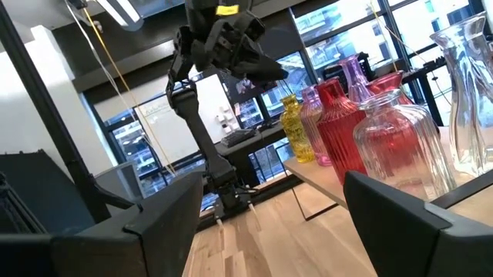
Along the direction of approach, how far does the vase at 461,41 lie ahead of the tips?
Something like 0.120 meters.
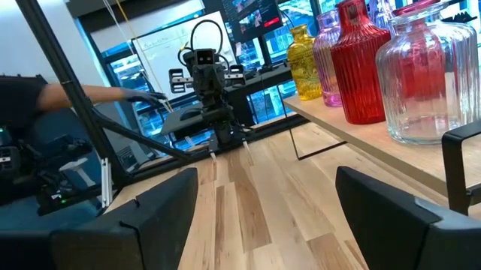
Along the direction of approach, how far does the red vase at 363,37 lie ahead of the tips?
Something like 0.161 meters.
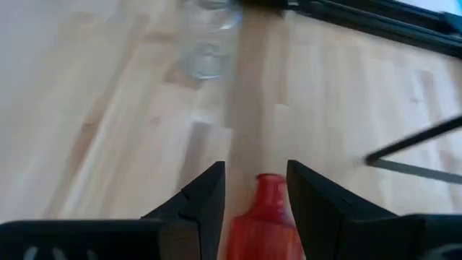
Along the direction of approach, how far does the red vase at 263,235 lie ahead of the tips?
Something like 0.059 meters.
